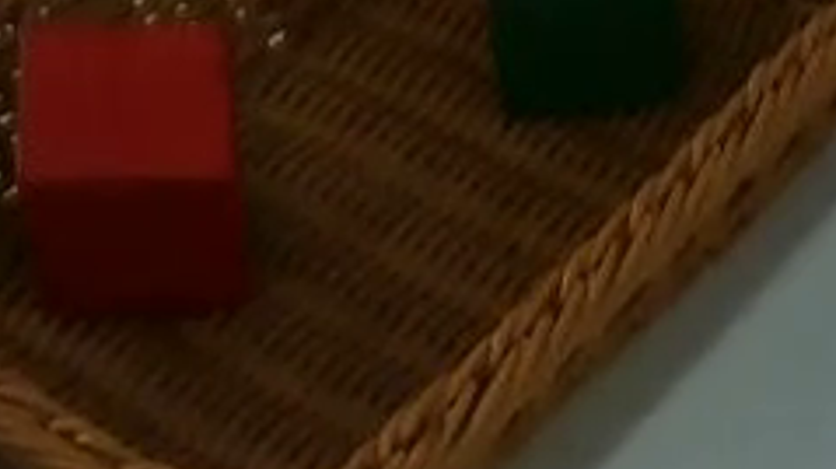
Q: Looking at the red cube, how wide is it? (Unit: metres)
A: Approx. 0.049 metres.
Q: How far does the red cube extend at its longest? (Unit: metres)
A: Approx. 0.069 metres.
